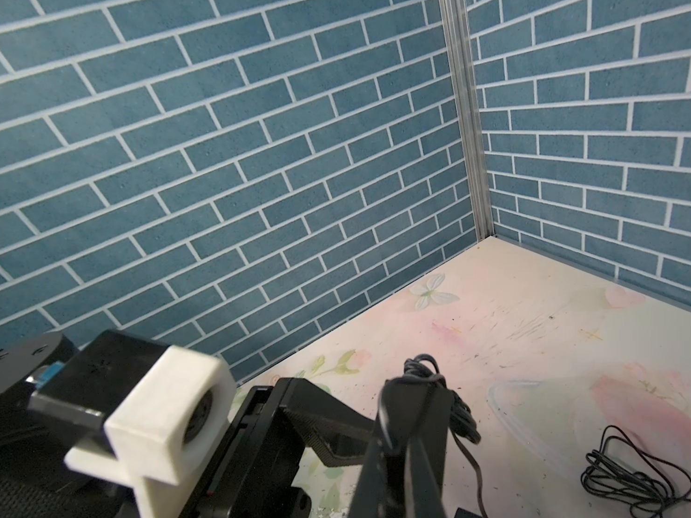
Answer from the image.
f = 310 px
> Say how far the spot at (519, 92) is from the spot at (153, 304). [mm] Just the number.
727
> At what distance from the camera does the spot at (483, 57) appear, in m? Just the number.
0.580
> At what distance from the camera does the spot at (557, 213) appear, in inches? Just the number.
21.9
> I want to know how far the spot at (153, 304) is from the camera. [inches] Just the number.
23.2
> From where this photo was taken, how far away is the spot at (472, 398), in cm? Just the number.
39.9
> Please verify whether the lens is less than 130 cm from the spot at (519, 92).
Yes
